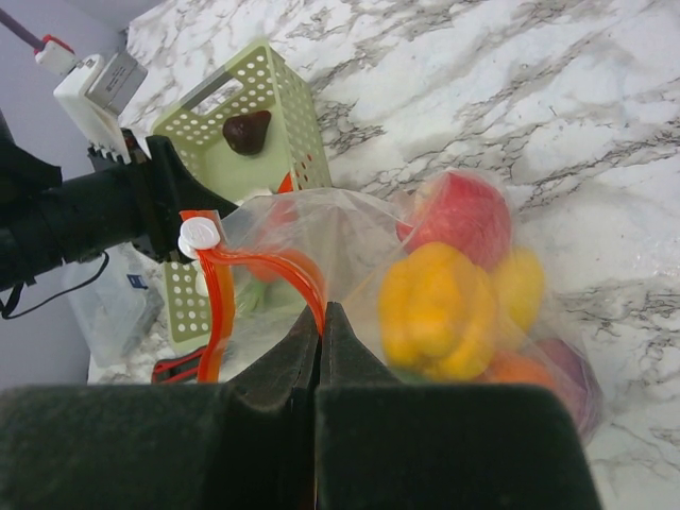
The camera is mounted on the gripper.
Which is closest to the camera between the orange-red zipper @ <218, 298> and the surface at <579, 132>?
the orange-red zipper @ <218, 298>
From where this photo was taken, how far away is the surface at <149, 475>? In cm, please.
around 2.9 cm
If you stretched a string from the surface at <588, 235> straight to the surface at <579, 132>, how long would it be? In cm, please.
around 8.6 cm
